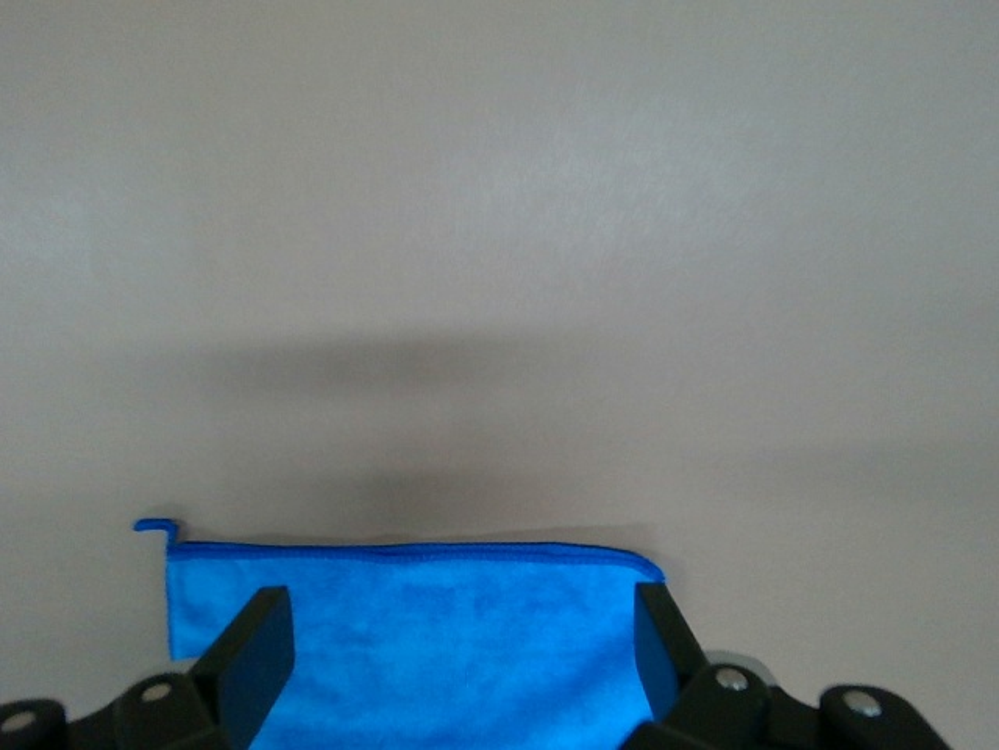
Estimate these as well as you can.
In gripper coordinates, the offset from the fingertips to the blue cloth at [422, 641] is 3.6 cm left, 12.0 cm down and 18.4 cm forward.
